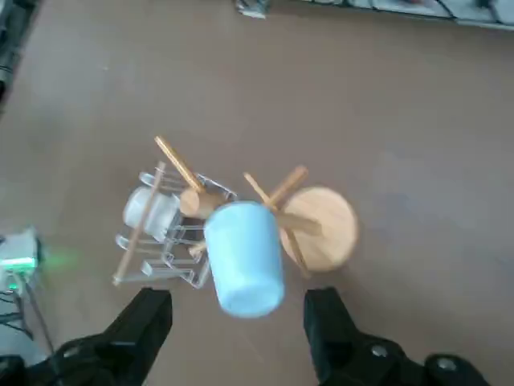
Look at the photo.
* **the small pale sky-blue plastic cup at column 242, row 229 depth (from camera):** 27.5 cm
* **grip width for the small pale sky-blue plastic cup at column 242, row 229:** 6.3 cm
